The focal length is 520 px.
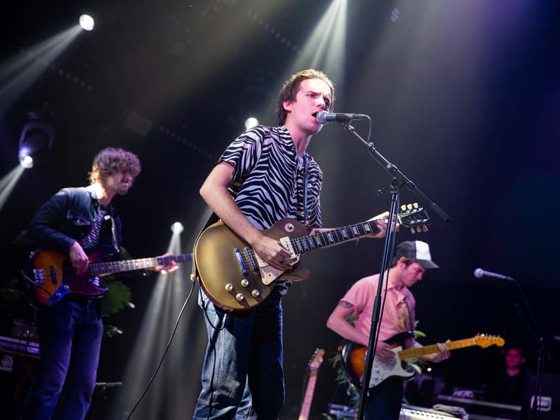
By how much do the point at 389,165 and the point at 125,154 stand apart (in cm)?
282

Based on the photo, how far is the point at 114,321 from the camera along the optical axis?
734cm

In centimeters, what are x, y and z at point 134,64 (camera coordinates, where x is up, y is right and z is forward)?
(189, -189, 675)

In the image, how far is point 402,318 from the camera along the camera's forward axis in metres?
5.74

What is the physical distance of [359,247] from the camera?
341 inches

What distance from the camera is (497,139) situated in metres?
8.06

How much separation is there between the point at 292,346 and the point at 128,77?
4.89m

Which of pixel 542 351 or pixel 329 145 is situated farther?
pixel 329 145

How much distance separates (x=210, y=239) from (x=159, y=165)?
5520 mm

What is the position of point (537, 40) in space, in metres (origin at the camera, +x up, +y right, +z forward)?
(2.36, 3.58, 7.26)

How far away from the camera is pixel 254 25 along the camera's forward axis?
7092 millimetres

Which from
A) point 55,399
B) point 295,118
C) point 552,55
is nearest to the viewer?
point 295,118

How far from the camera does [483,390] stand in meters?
8.02

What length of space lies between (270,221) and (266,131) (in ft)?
1.66

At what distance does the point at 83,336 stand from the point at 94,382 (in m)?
0.40

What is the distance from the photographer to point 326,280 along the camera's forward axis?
29.2 feet

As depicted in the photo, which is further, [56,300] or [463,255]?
[463,255]

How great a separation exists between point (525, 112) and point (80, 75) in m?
6.42

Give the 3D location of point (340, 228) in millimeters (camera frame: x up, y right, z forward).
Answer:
(-109, 346, 2978)

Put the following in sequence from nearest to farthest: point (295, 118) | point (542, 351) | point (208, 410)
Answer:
point (208, 410)
point (295, 118)
point (542, 351)

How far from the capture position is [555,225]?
25.9ft

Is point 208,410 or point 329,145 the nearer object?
point 208,410

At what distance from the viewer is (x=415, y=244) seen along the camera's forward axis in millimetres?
5971
